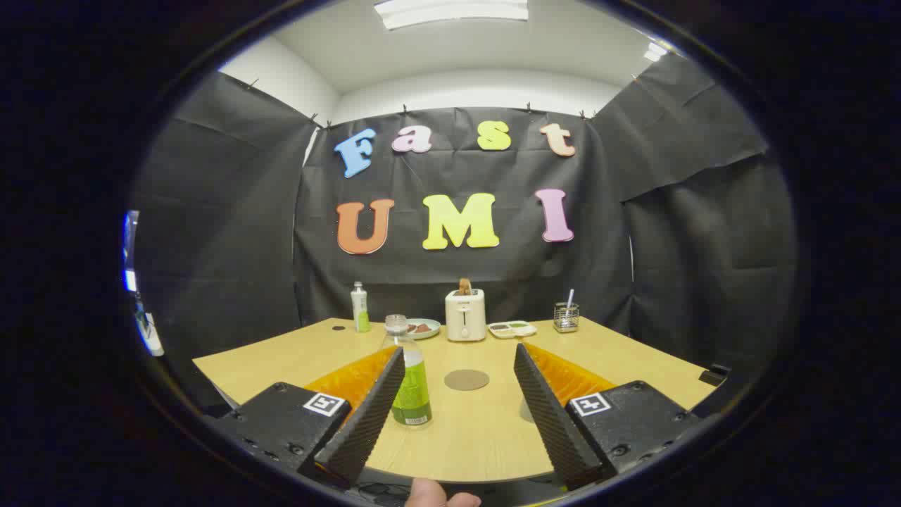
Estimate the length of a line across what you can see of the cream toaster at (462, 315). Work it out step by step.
Physical size ≈ 12.3 cm
Edge pixels: (445, 315), (485, 315)
Size in pixels = 485 - 445 = 40 px
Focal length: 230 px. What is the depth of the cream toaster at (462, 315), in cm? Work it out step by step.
Distance = focal length * physical size / size in pixels = 230 * 12.3 / 40 = 70.7 cm
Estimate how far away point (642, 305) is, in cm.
80.6
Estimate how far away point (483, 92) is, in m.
1.131
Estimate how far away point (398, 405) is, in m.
0.228
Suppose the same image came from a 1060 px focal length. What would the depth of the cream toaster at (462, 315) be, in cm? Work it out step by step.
Distance = focal length * physical size / size in pixels = 1060 * 12.3 / 40 = 325.9 cm
